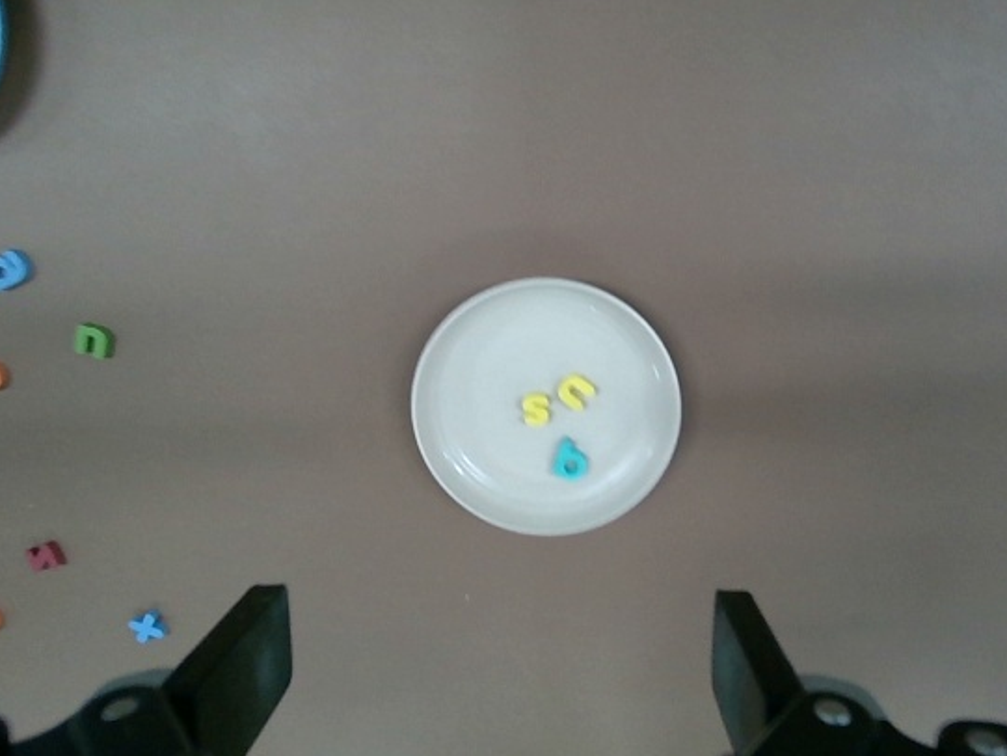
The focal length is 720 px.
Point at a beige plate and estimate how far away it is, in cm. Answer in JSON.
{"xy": [468, 453], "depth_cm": 56.0}
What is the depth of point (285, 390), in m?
0.563
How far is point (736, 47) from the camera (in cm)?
49.1
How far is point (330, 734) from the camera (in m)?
0.641
